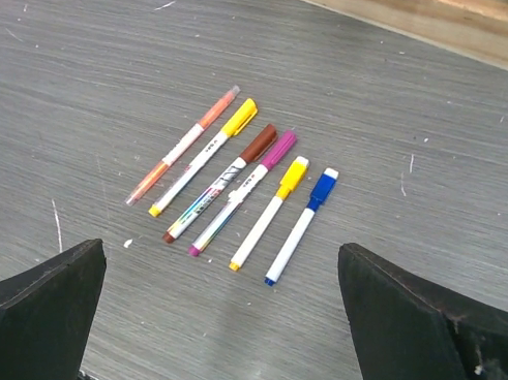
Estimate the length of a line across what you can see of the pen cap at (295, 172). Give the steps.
Real size ~ 4.1 cm
Edge pixels: (279, 198), (305, 158)
Size in the image = sqrt((305 - 279)**2 + (198 - 158)**2) = 48 px
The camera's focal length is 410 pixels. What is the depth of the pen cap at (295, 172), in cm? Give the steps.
Distance from the camera = focal length * real size / size in the image = 410 * 4.1 / 48 = 35.0 cm
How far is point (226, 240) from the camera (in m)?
0.353
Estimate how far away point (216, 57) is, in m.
0.414
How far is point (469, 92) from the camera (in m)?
0.349
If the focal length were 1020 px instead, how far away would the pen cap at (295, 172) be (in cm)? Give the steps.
Distance from the camera = focal length * real size / size in the image = 1020 * 4.1 / 48 = 87.1 cm
